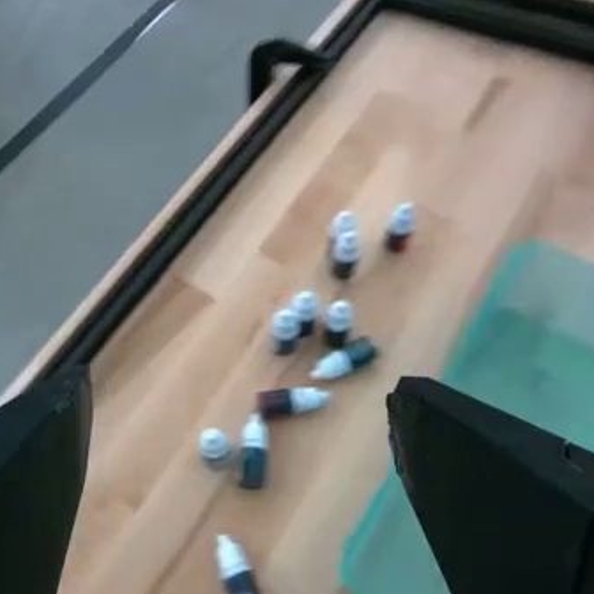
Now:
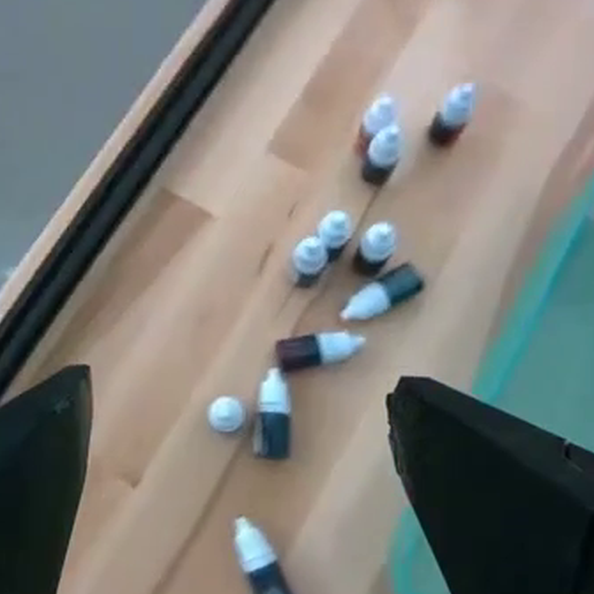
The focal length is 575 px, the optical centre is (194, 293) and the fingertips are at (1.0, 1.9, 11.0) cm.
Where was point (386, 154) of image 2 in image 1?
[346, 252]
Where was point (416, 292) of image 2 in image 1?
[372, 359]
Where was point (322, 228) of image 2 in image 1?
[295, 304]
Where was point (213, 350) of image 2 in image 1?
[207, 400]
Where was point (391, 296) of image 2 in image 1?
[352, 360]
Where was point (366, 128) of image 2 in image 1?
[332, 234]
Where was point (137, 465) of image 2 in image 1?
[138, 492]
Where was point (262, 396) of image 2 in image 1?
[245, 434]
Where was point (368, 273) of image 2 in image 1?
[336, 345]
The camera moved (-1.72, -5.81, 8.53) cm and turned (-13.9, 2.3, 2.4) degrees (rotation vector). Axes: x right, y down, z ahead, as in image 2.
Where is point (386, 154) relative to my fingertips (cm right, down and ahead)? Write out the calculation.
In image 1: (346, 252)
Lens distortion: small
Without the rotation = (346, 252) rotated by (13.9, -2.3, -2.4) degrees = (323, 101)
Parallax in x = 323 - 386 = -63 px
Pixels from centre = 323 - 194 = 129 px
Depth = (focal length * move right - pixels from centre * move ahead) / parallax = (575 * (-1.72) - 129 * 8.53) / (-63) = (-989 - 1100.37) / (-63) = -2089.37 / (-63) = 33.2 cm
Right of the camera = (x - centre x) * depth / focal length = (386 - 194) * 33.2 / 575 = 11.1 cm
Down from the camera = (y - centre y) * depth / focal length = (154 - 293) * 33.2 / 575 = -8.0 cm
From the fingertips = (right, down, depth) - fingertips = (11.1, -8.0, 33.2) - (1.0, 1.9, 11.0) = (10.1, -9.9, 22.2) cm
Between the fingers? no
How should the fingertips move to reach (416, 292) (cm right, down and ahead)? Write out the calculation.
In image 1: (372, 359)
Lens distortion: small
Without the rotation = (372, 359) rotated by (13.9, -2.3, -2.4) degrees = (347, 212)
Parallax in y = 212 - 292 = -80 px
Pixels from centre = 212 - 293 = -81 px
Depth = (focal length * move down - pixels from centre * move ahead) / parallax = (575 * (-5.81) - (-81) * 8.53) / (-80) = (-3340.75 - (-690.93)) / (-80) = -2649.82 / (-80) = 33.1 cm
Right of the camera = (x - centre x) * depth / focal length = (416 - 194) * 33.1 / 575 = 12.8 cm
Down from the camera = (y - centre y) * depth / focal length = (292 - 293) * 33.1 / 575 = -0.1 cm
From the fingertips = (right, down, depth) - fingertips = (12.8, -0.1, 33.1) - (1.0, 1.9, 11.0) = (11.8, -2.0, 22.1) cm
Between the fingers? no
